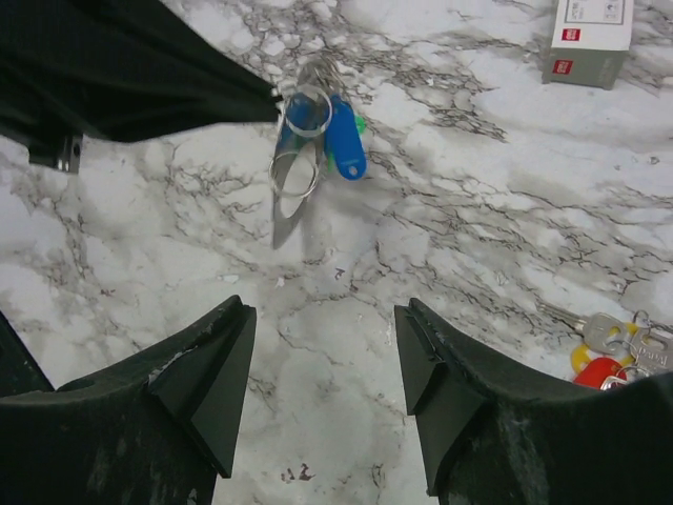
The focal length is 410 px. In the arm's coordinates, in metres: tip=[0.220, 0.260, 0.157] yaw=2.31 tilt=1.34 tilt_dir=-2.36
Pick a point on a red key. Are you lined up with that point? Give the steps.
Red key: pixel (604, 367)
Going straight down, the gripper lands at: (372, 379)
Gap right in the image ≈ 0.141 m
Gap up in the image ≈ -0.001 m
Image right, in the arm's axes = (cos(yaw), sin(yaw)) = (cos(2.31), sin(2.31)) = (-0.674, 0.739)
Image up, in the arm's axes = (-sin(yaw), cos(yaw)) = (-0.739, -0.674)
Move = gap right × image right + gap up × image up = 0.141 × (-0.674, 0.739) + (-0.001) × (-0.739, -0.674) = (-0.094, 0.105) m
Target = tip + move = (0.220, 0.260) + (-0.094, 0.105) = (0.126, 0.365) m
Distance to move = √((-0.094)² + 0.105²) = 0.141 m
Lined up (within 0.02 m)? 0.141 ≥ 0.02, so no
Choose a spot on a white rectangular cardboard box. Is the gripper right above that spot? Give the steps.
White rectangular cardboard box: pixel (592, 31)
Going straight down, the gripper lands at: (372, 379)
Gap right in the image ≈ 0.188 m
Gap up in the image ≈ 0.243 m
Image right, in the arm's axes = (cos(yaw), sin(yaw)) = (cos(2.31), sin(2.31)) = (-0.674, 0.739)
Image up, in the arm's axes = (-sin(yaw), cos(yaw)) = (-0.739, -0.674)
Move = gap right × image right + gap up × image up = 0.188 × (-0.674, 0.739) + 0.243 × (-0.739, -0.674) = (-0.306, -0.025) m
Target = tip + move = (0.220, 0.260) + (-0.306, -0.025) = (-0.086, 0.235) m
Distance to move = √((-0.306)² + (-0.025)²) = 0.307 m
Lined up (within 0.02 m)? 0.307 ≥ 0.02, so no
